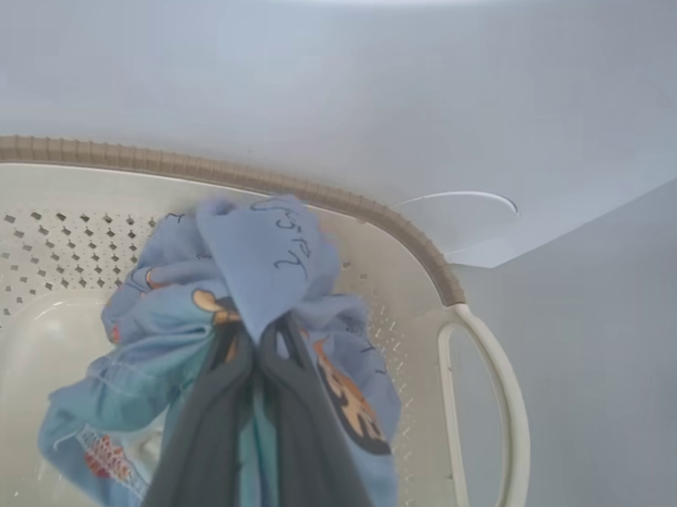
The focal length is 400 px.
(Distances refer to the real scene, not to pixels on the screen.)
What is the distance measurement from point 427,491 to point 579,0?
0.734 feet

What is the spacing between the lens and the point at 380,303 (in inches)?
9.74

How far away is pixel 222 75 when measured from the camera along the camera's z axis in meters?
0.17

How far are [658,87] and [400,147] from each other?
0.13 m

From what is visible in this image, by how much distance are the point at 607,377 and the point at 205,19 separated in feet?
1.78

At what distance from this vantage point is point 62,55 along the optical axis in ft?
0.46

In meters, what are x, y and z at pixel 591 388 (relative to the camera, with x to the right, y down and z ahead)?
(0.266, 0.143, 0.478)

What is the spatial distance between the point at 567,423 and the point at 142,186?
0.46 m

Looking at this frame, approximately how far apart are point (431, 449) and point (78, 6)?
25.0cm

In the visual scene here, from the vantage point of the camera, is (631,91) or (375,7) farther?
(631,91)

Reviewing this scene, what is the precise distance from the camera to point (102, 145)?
0.19 m

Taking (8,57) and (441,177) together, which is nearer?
(8,57)

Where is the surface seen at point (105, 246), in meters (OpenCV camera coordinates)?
(-0.149, -0.004, 0.237)

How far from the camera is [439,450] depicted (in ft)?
0.69

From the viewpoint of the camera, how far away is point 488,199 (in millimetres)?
306

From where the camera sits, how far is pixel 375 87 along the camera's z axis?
0.19 metres

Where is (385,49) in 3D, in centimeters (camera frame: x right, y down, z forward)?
(1.9, -8.5, 16.8)

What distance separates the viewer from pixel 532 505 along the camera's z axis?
387 millimetres

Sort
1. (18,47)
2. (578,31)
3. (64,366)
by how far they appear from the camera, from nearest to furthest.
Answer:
1. (18,47)
2. (578,31)
3. (64,366)

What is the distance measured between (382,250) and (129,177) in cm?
14.4

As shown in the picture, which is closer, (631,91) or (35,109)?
(35,109)

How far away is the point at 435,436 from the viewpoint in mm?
216

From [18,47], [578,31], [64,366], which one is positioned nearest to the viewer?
[18,47]
